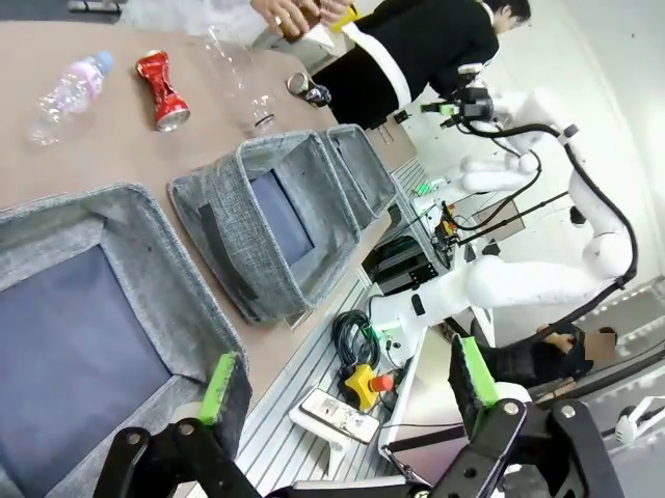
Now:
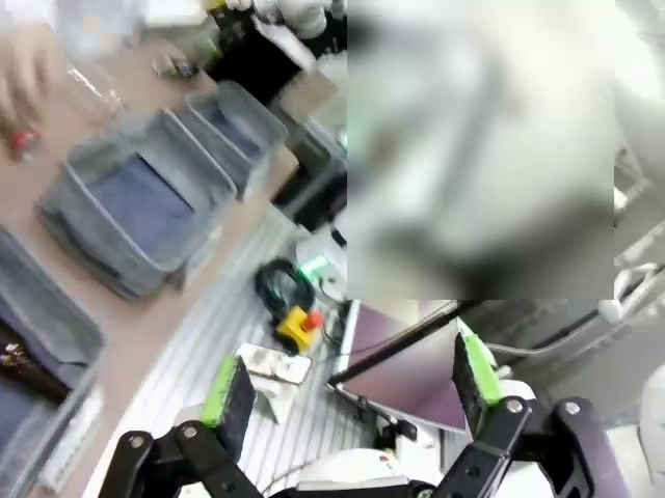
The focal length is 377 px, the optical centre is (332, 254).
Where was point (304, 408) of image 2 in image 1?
[351, 463]
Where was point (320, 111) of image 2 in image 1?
[401, 174]
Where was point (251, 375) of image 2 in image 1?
[321, 422]
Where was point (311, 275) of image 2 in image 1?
[380, 335]
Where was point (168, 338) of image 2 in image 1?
[277, 372]
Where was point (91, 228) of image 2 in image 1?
[245, 238]
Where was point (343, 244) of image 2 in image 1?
[421, 313]
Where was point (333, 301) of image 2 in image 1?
[392, 367]
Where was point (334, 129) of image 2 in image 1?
[410, 195]
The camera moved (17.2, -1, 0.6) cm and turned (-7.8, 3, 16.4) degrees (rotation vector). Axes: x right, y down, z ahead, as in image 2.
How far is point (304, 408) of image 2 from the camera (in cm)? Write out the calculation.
In image 1: (351, 463)
Lens distortion: too large to triangulate
Estimated depth: about 76.4 cm
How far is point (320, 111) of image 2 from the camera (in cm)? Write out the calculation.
In image 1: (401, 174)
Lens distortion: too large to triangulate
Estimated depth: about 203.8 cm
